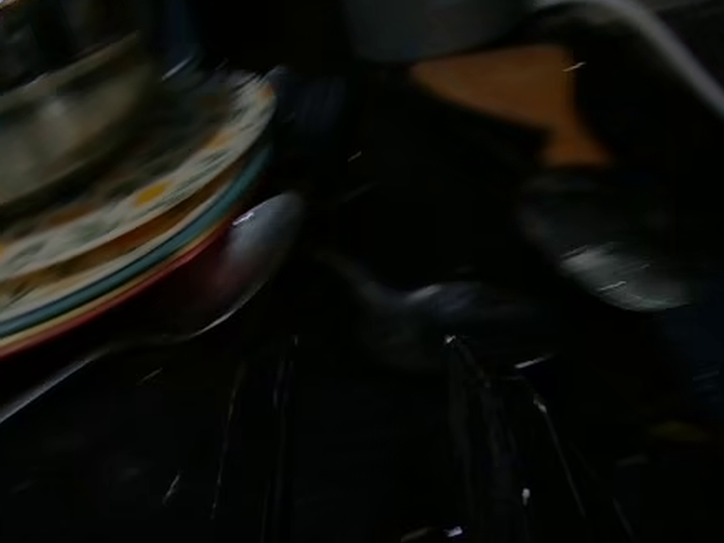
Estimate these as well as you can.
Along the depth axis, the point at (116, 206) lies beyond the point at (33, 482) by 8 centimeters.
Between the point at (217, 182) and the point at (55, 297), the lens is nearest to the point at (55, 297).
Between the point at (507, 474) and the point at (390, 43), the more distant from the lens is the point at (390, 43).
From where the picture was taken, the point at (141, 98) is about 29 centimeters away.
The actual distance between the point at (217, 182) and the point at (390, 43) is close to 19 centimeters.
